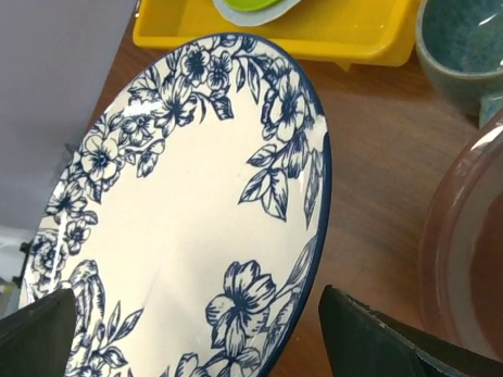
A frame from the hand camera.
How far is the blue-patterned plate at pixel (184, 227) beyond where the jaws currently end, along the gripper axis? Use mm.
About 53 mm.

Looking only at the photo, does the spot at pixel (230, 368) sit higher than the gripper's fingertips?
No.

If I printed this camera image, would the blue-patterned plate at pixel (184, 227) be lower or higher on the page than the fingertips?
Higher.

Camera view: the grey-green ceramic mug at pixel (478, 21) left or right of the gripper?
Right.

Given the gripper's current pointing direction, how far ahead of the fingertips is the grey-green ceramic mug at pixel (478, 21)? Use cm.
About 24.4 cm.

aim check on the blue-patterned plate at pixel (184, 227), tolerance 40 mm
Yes.

